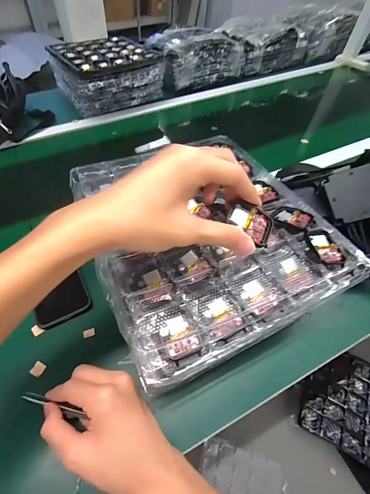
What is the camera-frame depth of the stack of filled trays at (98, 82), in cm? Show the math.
Edges: (50, 64), (164, 65)
Actual size across the view ≈ 35.9 cm
Size in the image = √((164 − 50)² + (65 − 64)²) = 114 px
Focal length ≈ 250 px
Distance = focal length × actual size / size in the image = 250 × 35.9 / 114 = 78.7 cm
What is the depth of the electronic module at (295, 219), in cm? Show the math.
Edges: (272, 213), (311, 224)
Actual size across the view ≈ 5.0 cm
Size in the image = √((311 − 272)² + (224 − 213)²) = 41 px
Distance = focal length × actual size / size in the image = 250 × 5.0 / 41 = 30.5 cm
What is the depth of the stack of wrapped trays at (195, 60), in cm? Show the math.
Edges: (147, 46), (243, 46)
Actual size across the view ≈ 33.4 cm
Size in the image = 243 − 147 = 96 px
Distance = focal length × actual size / size in the image = 250 × 33.4 / 96 = 87.0 cm
